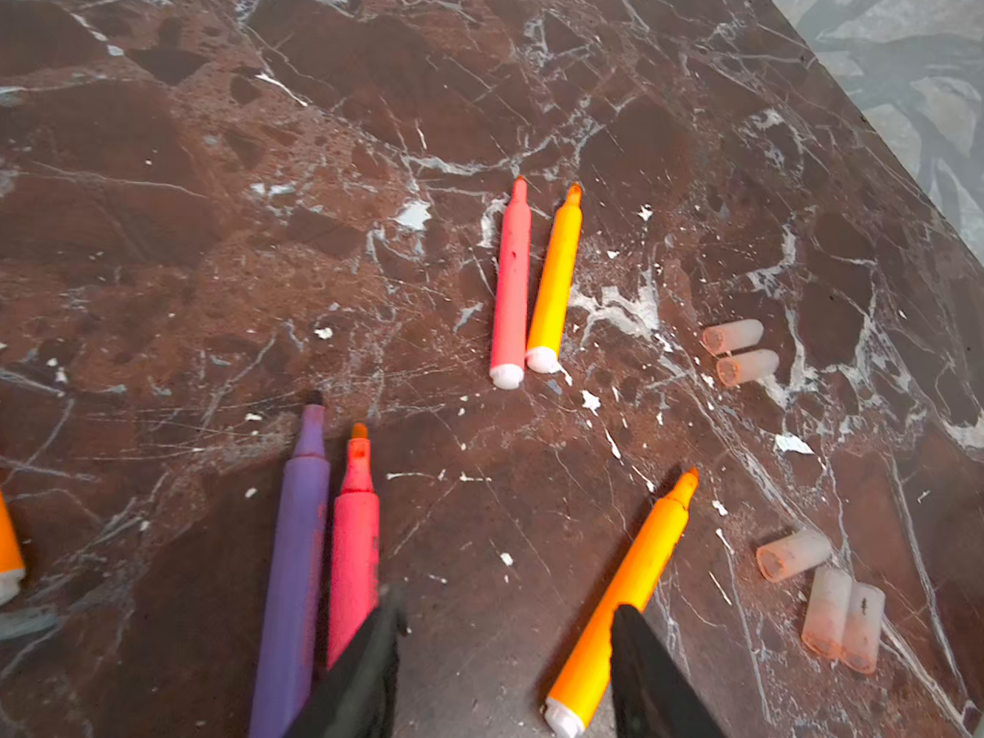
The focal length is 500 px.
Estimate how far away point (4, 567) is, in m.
0.134
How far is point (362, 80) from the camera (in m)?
0.279
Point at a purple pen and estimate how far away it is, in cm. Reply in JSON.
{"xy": [293, 597], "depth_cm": 15.4}
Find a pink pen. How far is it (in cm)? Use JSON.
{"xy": [509, 322], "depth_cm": 23.2}
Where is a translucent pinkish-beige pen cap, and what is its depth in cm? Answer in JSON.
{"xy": [795, 553], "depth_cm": 23.8}
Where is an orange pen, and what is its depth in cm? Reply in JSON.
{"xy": [583, 679], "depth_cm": 17.9}
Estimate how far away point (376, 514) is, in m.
0.177
